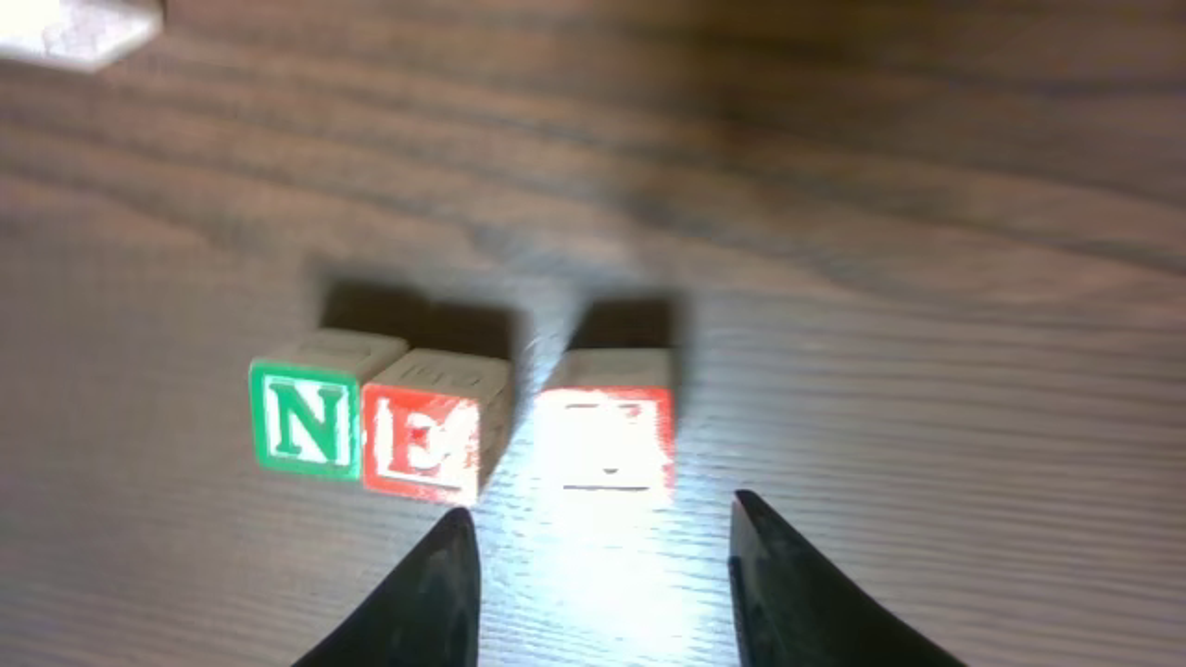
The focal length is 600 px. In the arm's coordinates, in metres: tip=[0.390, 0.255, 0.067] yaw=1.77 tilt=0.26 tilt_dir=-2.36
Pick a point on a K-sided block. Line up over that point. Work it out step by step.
K-sided block: at (603, 404)
Spot straight below the gripper: (616, 438)
Offset right in the image: about -0.004 m
Offset up in the image: about 0.008 m
Image right, in the arm's axes = (cos(yaw), sin(yaw)) = (cos(1.77), sin(1.77)) = (-0.198, 0.980)
Image up, in the arm's axes = (-sin(yaw), cos(yaw)) = (-0.980, -0.198)
Move = offset right * image right + offset up * image up = -0.004 * (-0.198, 0.980) + 0.008 * (-0.980, -0.198) = (-0.007, -0.006) m
Goal = tip + move = (0.390, 0.255) + (-0.007, -0.006) = (0.383, 0.249) m
Distance to move = sqrt((-0.007)^2 + (-0.006)^2) = 0.009 m
Lined up before moving (within 0.02 m)? 0.009 < 0.02, so yes
